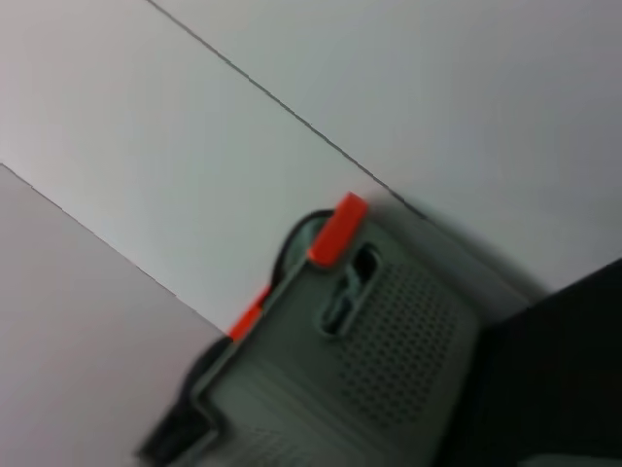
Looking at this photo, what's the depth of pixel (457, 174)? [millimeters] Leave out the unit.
580

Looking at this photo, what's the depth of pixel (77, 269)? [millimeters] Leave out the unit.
870

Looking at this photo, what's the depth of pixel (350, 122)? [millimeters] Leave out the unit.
596

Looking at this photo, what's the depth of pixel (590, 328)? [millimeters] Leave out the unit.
452

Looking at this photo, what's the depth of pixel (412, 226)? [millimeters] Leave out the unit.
639

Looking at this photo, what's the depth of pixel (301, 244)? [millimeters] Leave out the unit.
689

